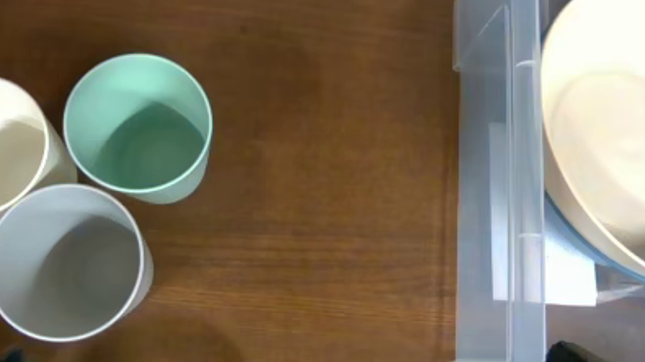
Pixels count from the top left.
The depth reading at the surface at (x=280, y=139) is 37 centimeters.
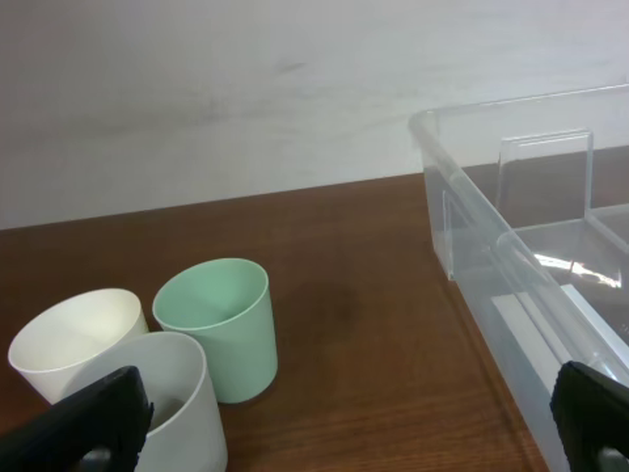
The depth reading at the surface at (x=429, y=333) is 34 centimeters.
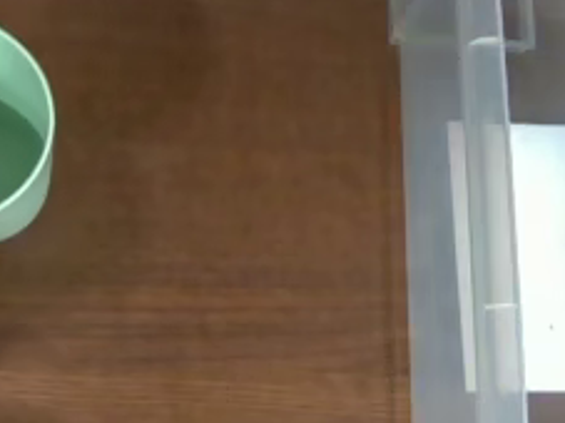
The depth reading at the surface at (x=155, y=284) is 35 centimeters.
